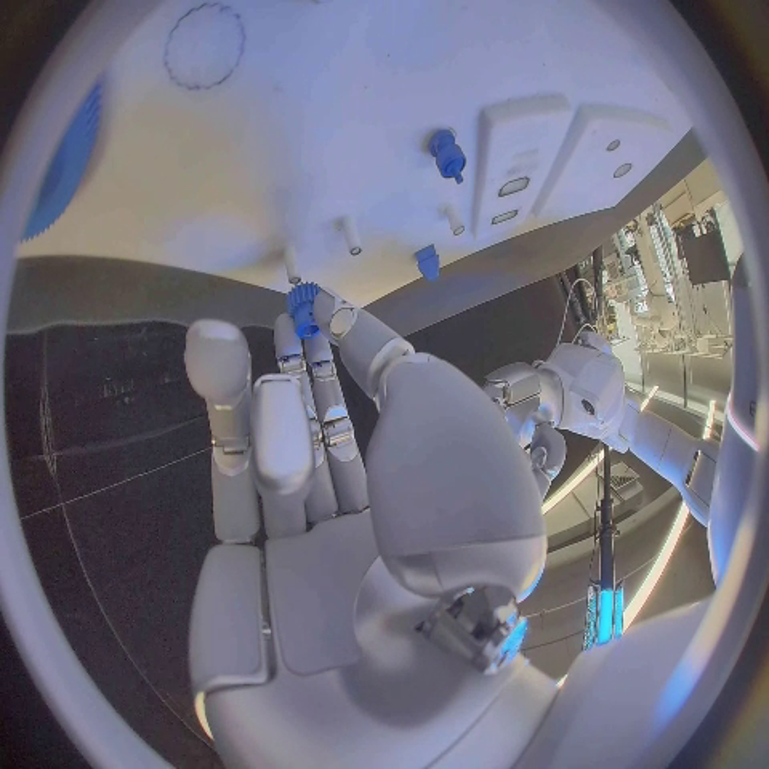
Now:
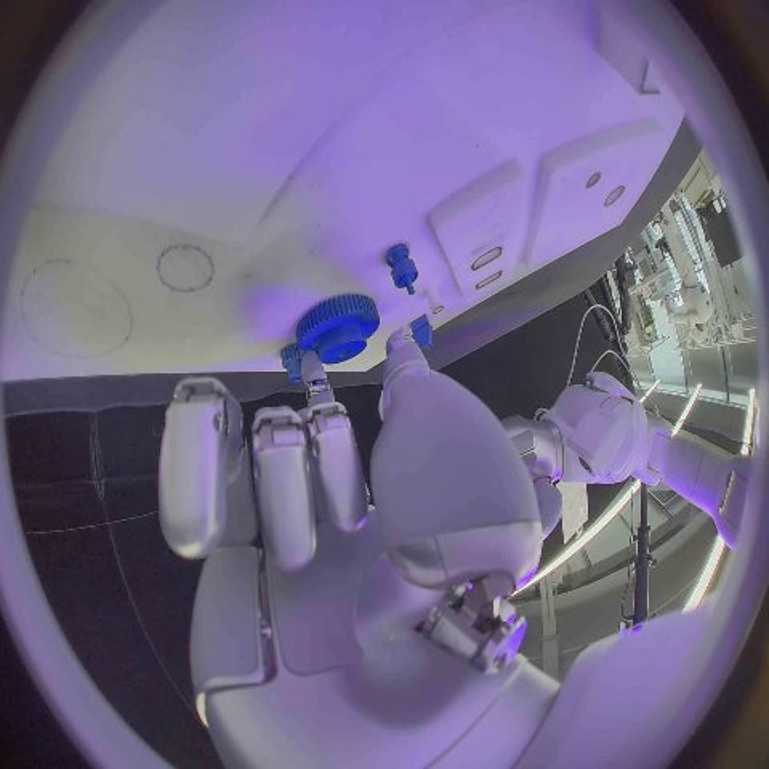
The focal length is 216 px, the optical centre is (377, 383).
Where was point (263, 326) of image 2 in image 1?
[266, 192]
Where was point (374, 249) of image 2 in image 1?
[421, 126]
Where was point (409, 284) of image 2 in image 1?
[456, 172]
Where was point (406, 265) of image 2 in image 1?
[453, 150]
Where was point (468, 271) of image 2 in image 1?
[495, 195]
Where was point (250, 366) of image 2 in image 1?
[232, 266]
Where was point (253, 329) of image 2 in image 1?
[253, 194]
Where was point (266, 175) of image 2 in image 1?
out of view
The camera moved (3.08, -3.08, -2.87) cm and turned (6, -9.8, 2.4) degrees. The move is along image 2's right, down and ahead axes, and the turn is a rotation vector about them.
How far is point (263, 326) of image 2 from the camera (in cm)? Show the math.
Same point in image 1: (266, 192)
Lens distortion: too large to triangulate
Estimated depth ≈ 11.9 cm
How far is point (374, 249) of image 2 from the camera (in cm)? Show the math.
Same point in image 1: (421, 126)
Lens distortion: too large to triangulate
Estimated depth ≈ 10.1 cm
